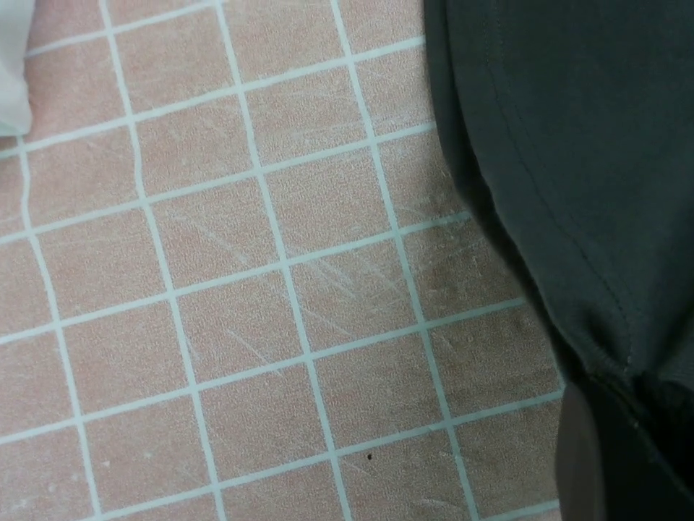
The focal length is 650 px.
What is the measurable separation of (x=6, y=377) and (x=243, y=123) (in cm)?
14.3

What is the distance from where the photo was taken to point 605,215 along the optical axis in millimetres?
251

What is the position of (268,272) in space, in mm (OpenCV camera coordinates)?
(-32, 5, 271)

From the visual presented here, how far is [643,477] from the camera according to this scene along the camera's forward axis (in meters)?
0.086

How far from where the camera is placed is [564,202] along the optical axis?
255 millimetres

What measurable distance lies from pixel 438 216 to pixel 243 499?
0.138 metres

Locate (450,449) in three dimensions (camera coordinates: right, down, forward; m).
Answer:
(0.041, 0.075, 0.258)

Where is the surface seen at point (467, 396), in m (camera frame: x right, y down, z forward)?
(0.048, 0.055, 0.259)

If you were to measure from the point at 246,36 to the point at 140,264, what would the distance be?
0.106 m

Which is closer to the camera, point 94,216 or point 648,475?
point 648,475

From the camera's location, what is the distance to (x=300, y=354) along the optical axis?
0.874 ft

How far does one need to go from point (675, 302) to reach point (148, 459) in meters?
0.214

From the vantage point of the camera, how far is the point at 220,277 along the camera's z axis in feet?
0.892

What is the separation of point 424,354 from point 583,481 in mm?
163

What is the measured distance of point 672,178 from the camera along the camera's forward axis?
248 mm

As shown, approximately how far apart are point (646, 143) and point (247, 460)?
20.2 cm

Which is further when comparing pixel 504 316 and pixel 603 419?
pixel 504 316

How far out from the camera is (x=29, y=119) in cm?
27.8

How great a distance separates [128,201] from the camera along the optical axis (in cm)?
27.7

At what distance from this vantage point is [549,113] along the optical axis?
0.261 metres

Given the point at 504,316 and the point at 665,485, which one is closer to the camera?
the point at 665,485
